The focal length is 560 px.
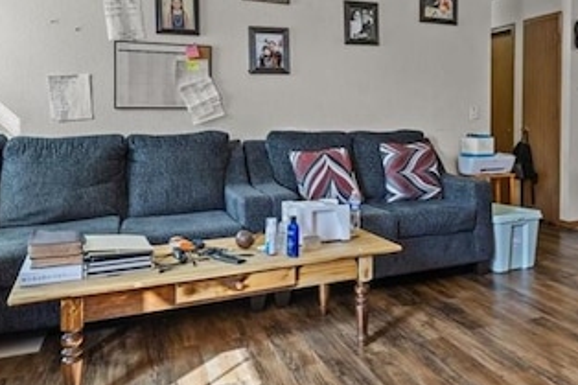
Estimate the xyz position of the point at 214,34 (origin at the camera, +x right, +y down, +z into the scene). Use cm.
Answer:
(-48, -107, 381)

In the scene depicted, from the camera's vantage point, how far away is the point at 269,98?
397 centimetres

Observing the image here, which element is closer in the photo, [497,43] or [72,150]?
[72,150]

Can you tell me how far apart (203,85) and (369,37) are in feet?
4.19

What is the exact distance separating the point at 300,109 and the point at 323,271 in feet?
5.92

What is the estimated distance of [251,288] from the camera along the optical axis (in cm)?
239

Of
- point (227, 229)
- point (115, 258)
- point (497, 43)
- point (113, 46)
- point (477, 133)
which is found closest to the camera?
point (115, 258)

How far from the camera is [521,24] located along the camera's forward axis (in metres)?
5.41

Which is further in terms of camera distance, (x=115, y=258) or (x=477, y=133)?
(x=477, y=133)

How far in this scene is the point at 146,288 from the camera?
2.23 meters

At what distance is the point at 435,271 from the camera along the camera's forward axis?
3.69 m

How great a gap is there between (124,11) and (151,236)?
1.55 metres

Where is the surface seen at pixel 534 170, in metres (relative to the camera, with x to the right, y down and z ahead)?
(2.44, -0.21, 5.21)

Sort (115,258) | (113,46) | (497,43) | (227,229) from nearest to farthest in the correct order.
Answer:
(115,258)
(227,229)
(113,46)
(497,43)

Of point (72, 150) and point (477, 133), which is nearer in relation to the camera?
point (72, 150)

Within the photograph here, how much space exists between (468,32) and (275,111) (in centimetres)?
178

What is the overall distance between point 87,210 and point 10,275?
71 cm

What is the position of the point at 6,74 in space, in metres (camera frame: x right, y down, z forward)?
(-1.59, -0.71, 3.55)

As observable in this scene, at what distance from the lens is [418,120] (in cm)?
432

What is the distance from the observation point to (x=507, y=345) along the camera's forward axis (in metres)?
2.48

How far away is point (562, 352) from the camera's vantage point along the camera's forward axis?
2.36m

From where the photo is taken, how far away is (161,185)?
3.46 metres

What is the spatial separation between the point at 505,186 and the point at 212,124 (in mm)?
2217
